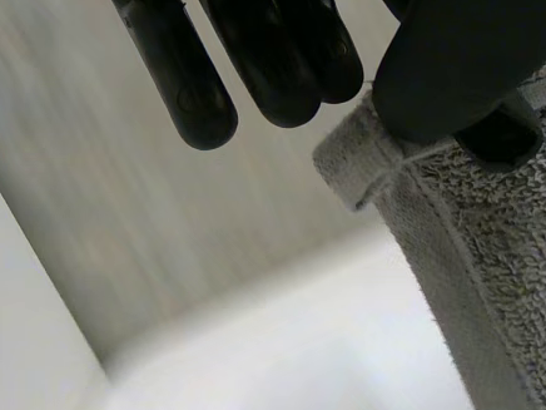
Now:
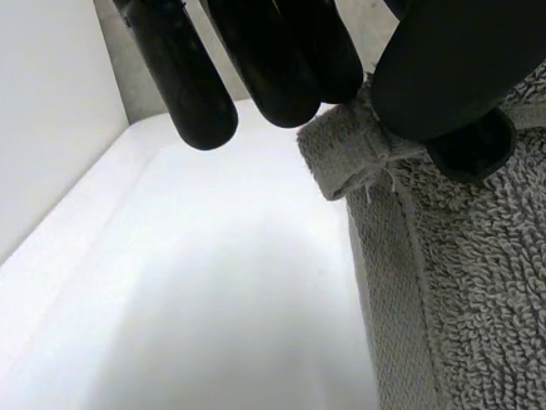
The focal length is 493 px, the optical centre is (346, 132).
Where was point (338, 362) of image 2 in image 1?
out of view
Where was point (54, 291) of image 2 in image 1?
out of view
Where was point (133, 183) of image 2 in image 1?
out of view
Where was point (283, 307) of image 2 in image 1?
out of view
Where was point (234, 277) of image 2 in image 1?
out of view
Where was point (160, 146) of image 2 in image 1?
out of view
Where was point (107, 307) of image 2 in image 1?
out of view
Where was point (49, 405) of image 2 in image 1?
out of view
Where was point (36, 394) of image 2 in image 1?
out of view
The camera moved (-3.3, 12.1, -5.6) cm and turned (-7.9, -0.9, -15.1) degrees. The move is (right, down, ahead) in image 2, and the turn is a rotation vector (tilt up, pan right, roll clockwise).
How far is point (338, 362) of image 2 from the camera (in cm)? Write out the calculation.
In image 1: out of view, so can't triangulate
Depth ≈ 21.2 cm
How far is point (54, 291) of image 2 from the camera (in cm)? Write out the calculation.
In image 1: out of view, so can't triangulate
Depth ≈ 30.0 cm
